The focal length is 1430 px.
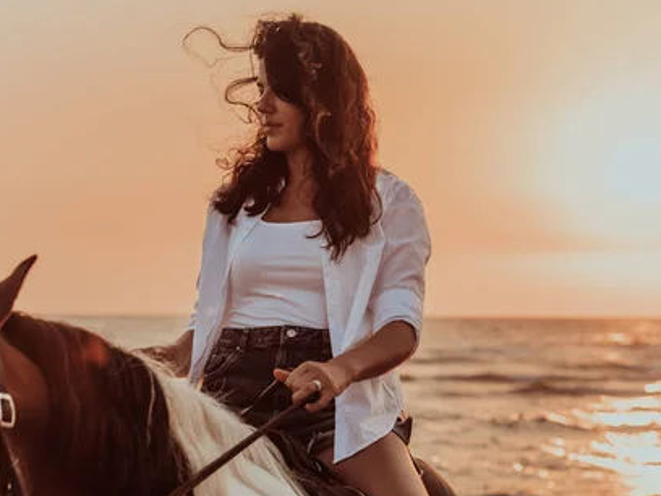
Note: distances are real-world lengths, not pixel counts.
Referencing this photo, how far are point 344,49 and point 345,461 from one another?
106cm

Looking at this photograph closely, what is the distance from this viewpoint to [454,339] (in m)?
60.1

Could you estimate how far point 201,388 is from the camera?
3664mm

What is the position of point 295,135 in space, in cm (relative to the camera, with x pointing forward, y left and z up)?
(369, 9, 29)

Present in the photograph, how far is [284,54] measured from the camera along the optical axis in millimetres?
3648

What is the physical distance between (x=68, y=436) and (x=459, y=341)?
185 ft

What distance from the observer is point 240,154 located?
3880 millimetres

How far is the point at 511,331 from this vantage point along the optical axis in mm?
70932

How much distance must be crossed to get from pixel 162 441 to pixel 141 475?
89 mm

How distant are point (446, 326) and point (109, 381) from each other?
7306 centimetres

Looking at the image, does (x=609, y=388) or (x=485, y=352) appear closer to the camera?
(x=609, y=388)

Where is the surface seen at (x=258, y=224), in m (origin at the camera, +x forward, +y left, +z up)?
(3.66, 0.18, 0.06)

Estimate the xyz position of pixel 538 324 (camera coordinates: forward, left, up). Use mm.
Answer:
(78855, -11498, -4250)

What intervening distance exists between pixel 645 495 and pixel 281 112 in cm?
1450

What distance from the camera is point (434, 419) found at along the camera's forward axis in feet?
85.8

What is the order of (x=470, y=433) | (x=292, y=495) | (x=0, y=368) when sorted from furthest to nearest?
(x=470, y=433) → (x=292, y=495) → (x=0, y=368)

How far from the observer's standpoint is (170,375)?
3067 mm

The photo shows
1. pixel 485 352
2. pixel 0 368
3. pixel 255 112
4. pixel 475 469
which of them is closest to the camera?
pixel 0 368

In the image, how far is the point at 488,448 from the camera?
22.0 m

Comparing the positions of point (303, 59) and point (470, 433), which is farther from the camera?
point (470, 433)

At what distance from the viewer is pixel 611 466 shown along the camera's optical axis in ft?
67.9

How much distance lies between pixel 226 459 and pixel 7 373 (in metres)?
0.56

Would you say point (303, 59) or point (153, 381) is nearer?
point (153, 381)
